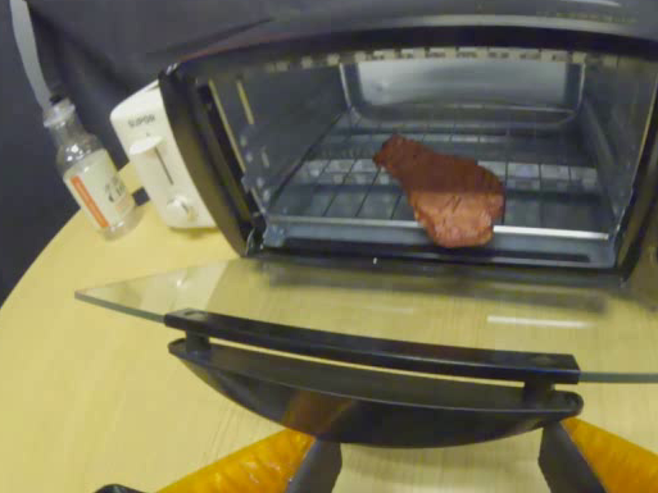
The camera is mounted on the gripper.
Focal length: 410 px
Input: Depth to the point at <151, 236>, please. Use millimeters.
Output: 449mm
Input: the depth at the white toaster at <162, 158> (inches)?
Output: 13.7in
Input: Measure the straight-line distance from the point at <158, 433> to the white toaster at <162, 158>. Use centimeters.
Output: 25.7cm
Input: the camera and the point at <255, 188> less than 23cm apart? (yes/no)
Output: no
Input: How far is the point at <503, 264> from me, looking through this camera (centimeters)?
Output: 24.8cm
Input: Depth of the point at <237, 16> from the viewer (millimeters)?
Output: 495mm
